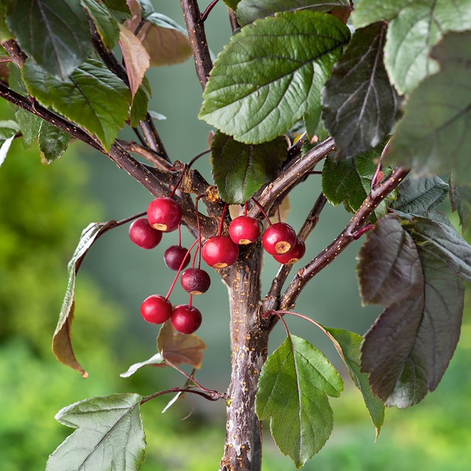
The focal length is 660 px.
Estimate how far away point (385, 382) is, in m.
0.205
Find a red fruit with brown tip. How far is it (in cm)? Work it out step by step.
Pixel: (219, 251)
Edges: (201, 252), (238, 251)
Size in pixels = sqrt((238 - 201)^2 + (252 - 251)^2) = 37 px
Actual size ≈ 1.4 cm
Distance = focal length * actual size / size in pixels = 660 * 1.4 / 37 = 25.0 cm
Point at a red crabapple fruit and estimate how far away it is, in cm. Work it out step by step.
Pixel: (278, 238)
Edges: (263, 247), (294, 230)
Size in pixels = sqrt((294 - 263)^2 + (247 - 230)^2) = 35 px
Actual size ≈ 1.3 cm
Distance = focal length * actual size / size in pixels = 660 * 1.3 / 35 = 24.5 cm
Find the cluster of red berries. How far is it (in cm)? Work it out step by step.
Pixel: (210, 254)
Edges: (141, 305), (293, 229)
Size in pixels = sqrt((293 - 141)^2 + (305 - 229)^2) = 170 px
Actual size ≈ 6.4 cm
Distance = focal length * actual size / size in pixels = 660 * 6.4 / 170 = 24.8 cm
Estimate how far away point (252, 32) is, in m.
0.195
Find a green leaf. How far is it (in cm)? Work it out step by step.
Pixel: (69, 301)
Edges: (60, 362), (90, 224)
Size in pixels = sqrt((90 - 60)^2 + (362 - 224)^2) = 141 px
Actual size ≈ 5.5 cm
Distance = focal length * actual size / size in pixels = 660 * 5.5 / 141 = 25.7 cm
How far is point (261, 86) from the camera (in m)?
0.199
